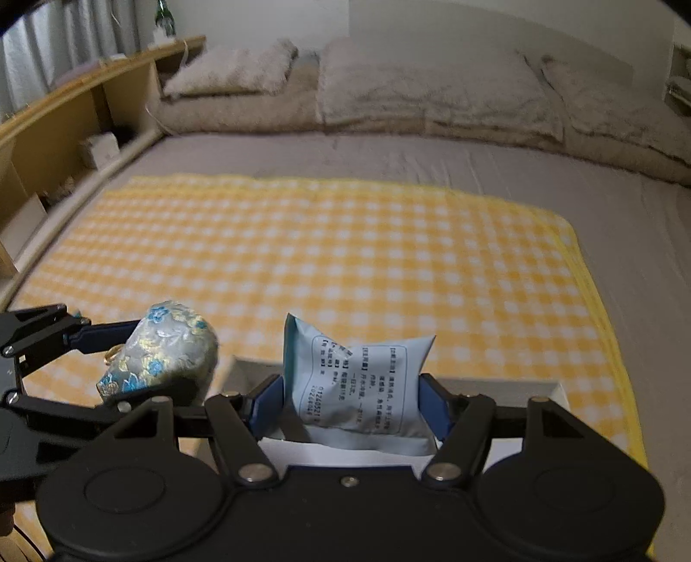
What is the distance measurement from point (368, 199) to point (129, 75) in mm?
930

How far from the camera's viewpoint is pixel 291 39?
2.870 feet

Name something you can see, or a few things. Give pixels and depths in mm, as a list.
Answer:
- light blue printed packet [358, 384]: 124 mm
- white box [556, 389]: 260 mm

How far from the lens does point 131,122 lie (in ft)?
2.56

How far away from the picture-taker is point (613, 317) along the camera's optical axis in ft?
1.21

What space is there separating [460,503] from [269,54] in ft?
3.54

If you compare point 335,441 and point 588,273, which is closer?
point 335,441

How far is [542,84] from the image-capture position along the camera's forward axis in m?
0.75

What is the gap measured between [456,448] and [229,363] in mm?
324

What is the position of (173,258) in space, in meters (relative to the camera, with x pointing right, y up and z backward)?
(-0.292, 0.069, -0.460)

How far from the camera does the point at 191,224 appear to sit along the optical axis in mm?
516

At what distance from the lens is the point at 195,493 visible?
46mm

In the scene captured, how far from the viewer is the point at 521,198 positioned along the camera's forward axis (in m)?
0.56

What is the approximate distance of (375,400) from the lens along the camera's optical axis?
12.2 centimetres

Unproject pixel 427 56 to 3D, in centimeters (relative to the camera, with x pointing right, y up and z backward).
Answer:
(22.0, 72.9, -73.9)

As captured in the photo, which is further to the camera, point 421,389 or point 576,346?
point 576,346

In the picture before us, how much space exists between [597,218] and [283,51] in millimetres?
996

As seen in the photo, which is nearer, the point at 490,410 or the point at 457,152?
the point at 490,410
